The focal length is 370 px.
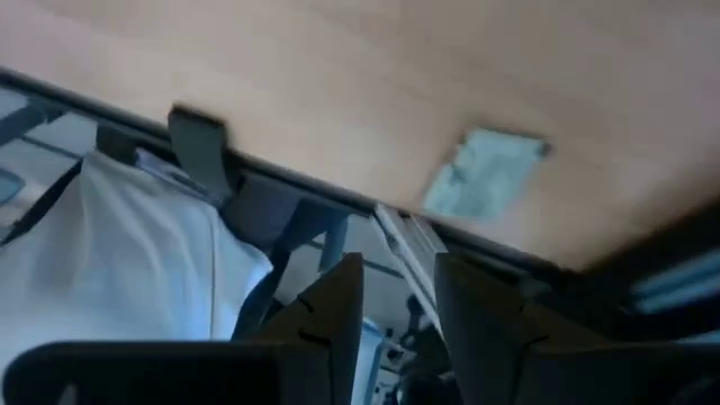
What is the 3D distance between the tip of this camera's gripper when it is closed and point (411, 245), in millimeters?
67

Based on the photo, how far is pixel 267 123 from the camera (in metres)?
0.173

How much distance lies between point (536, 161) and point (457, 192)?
0.038 m

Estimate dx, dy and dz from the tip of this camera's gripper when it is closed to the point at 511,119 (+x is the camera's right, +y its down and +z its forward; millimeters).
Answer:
(46, -51, 28)

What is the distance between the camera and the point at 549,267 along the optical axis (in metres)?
0.203

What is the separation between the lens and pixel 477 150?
0.152 m

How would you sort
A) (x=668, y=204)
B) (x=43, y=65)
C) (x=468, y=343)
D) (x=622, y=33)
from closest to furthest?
(x=468, y=343) → (x=622, y=33) → (x=668, y=204) → (x=43, y=65)

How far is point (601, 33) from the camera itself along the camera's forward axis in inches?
4.14

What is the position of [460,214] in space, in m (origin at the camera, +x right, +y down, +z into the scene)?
(0.052, 0.005, 0.189)

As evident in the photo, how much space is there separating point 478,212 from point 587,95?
75 mm

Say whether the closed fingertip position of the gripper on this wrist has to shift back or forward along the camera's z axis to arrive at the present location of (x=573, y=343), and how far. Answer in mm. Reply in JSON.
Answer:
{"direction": "back", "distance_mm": 52}

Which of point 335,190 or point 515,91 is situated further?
point 335,190

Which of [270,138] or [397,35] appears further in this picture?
[270,138]

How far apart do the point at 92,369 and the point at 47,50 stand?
0.202 meters

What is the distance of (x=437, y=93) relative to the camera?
13.7 centimetres

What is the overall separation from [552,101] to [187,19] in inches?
5.42

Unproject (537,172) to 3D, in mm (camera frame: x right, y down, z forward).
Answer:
(77, -14, 157)

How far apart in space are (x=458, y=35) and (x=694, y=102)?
3.09 inches

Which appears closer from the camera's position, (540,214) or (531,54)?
(531,54)

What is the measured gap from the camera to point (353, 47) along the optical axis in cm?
12.9

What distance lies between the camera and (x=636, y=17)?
100 millimetres

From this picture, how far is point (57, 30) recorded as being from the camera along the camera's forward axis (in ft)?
0.517

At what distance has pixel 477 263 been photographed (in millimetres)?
193

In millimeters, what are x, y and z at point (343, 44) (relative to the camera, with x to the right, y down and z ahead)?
(-6, -57, 129)

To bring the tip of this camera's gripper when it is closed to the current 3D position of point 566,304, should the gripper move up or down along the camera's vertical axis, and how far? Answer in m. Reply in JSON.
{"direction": "down", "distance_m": 0.031}

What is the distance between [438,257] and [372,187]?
9.6cm

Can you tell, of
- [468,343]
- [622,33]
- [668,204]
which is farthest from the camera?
[668,204]
